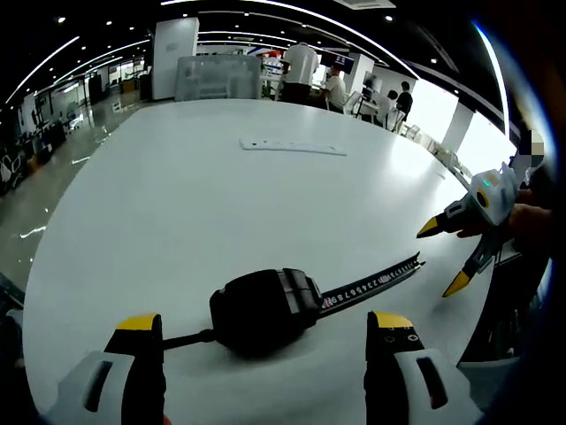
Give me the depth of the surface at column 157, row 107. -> approx. 58.1 cm
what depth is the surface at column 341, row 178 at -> approx. 34.5 cm
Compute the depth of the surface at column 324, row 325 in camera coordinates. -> approx. 16.6 cm
